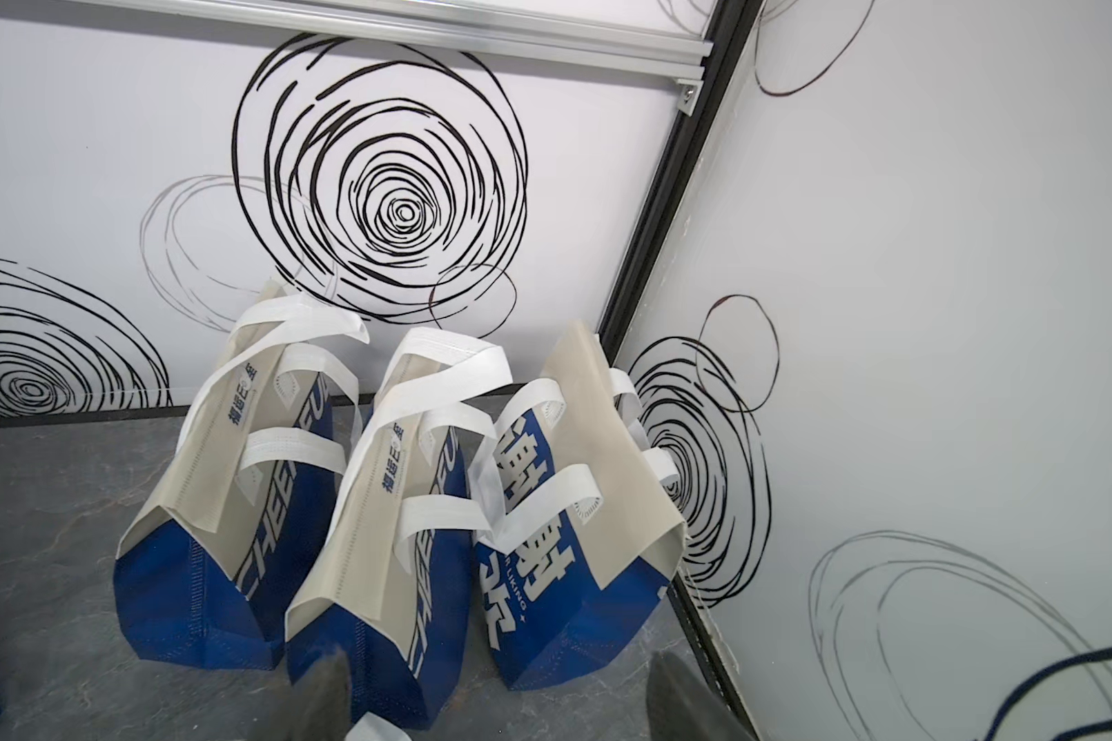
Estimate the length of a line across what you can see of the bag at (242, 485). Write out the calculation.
True size ≈ 31.5 cm
Edge pixels: (176, 663), (312, 299)
Apparent size = √((312 - 176)² + (663 - 299)²) = 389 px
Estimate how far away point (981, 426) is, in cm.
29.9
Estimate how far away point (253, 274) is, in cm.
54.5
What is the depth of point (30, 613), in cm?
42.9
